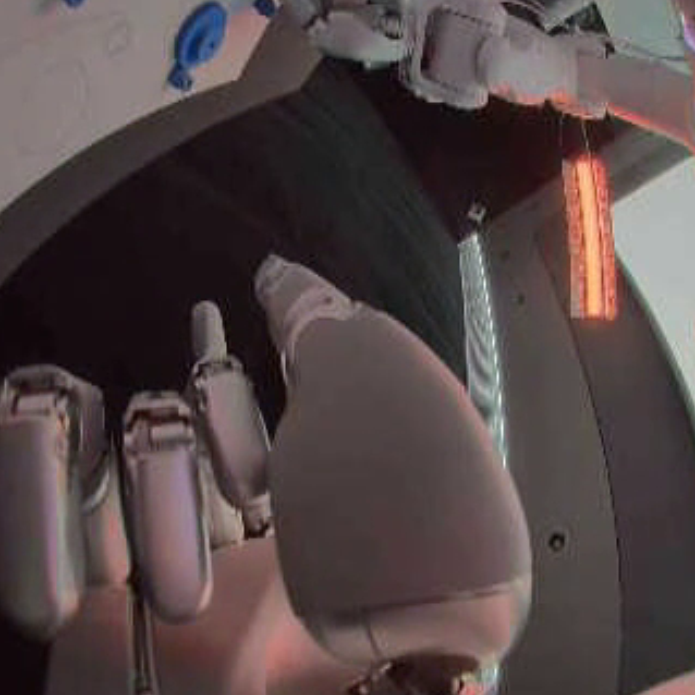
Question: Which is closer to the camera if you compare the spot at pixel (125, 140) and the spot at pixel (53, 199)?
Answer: The spot at pixel (53, 199).

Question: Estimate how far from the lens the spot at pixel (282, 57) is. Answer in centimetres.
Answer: 45.3 centimeters.

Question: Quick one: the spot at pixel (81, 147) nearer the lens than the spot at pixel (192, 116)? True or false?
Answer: True.

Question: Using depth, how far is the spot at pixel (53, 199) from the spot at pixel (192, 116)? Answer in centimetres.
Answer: 23.8 centimeters.

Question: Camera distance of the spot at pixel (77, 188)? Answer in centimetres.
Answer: 20.5 centimeters.

